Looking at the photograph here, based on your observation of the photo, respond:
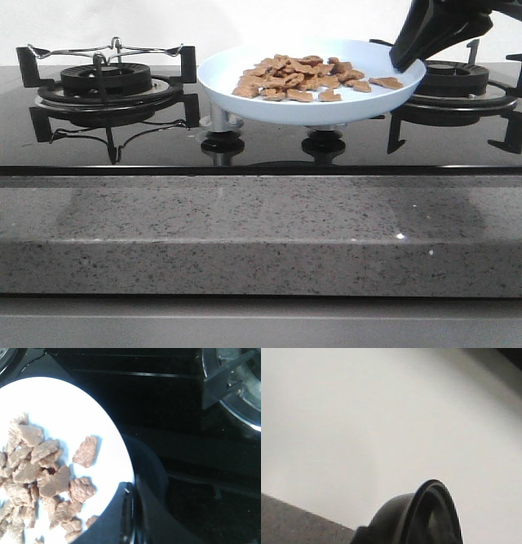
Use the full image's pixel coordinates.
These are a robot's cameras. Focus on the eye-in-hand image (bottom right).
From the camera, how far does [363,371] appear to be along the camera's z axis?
1.429 feet

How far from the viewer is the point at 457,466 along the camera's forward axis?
54.0 cm

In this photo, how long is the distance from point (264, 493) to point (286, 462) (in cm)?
5.4

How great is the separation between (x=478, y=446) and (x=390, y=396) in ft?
0.46

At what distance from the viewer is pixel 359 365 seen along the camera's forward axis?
0.43 m

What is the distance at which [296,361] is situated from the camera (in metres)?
0.42

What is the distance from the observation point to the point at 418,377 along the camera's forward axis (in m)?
0.45

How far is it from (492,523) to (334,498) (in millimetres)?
245

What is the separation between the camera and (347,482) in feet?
1.72

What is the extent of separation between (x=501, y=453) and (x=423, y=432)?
0.12 meters

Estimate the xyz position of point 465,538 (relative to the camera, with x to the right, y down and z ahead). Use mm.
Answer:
(114, 142, 634)

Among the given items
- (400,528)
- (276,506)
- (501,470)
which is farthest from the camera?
(501,470)

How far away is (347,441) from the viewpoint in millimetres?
486

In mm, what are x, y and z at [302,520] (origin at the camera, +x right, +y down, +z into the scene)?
(-110, 92, 522)

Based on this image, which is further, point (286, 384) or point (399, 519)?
point (286, 384)

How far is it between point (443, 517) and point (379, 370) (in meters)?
0.18

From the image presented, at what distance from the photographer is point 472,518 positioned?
0.61 metres

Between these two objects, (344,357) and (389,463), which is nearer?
(344,357)

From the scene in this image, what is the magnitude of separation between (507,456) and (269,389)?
1.004 feet

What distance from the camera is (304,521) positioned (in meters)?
0.52

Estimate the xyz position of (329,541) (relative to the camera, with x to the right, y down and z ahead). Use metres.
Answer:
(-0.078, 0.120, 0.526)

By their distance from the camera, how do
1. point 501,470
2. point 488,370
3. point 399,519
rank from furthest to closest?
point 501,470, point 488,370, point 399,519

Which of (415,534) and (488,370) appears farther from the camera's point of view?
(488,370)
